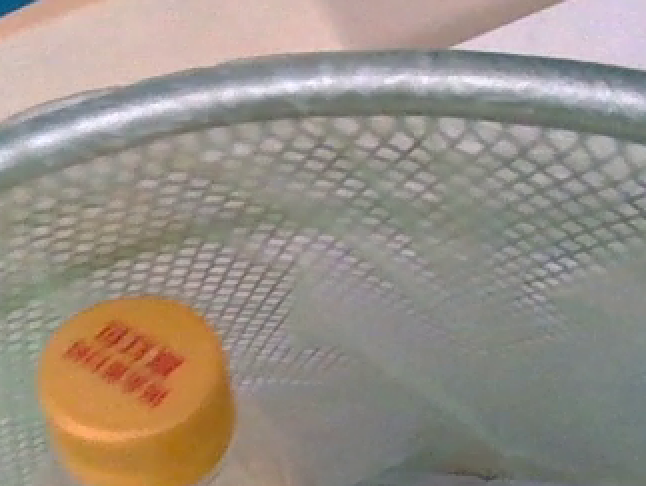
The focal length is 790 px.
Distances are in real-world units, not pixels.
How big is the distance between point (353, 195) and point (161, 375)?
3.8cm

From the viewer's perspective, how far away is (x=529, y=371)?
15.4 cm

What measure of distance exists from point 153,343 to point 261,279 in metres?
0.025

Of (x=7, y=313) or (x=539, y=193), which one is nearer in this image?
(x=539, y=193)

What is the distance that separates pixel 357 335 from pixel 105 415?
5.7 cm

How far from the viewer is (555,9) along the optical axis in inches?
16.41

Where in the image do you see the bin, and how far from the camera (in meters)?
(481, 103), 0.095 meters

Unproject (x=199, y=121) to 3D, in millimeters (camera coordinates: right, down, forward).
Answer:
(-16, -16, 105)

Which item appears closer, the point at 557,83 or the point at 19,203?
the point at 557,83

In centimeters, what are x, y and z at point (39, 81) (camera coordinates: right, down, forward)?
(-13.3, -7.5, 37.6)

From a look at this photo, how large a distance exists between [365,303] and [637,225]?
53 mm

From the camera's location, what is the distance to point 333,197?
0.117 meters

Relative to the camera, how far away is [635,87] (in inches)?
3.49

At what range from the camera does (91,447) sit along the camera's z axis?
110mm

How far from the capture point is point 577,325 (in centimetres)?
13.2

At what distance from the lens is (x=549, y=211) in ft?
0.352

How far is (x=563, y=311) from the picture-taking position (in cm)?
13.0

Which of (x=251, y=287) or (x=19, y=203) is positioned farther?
(x=251, y=287)
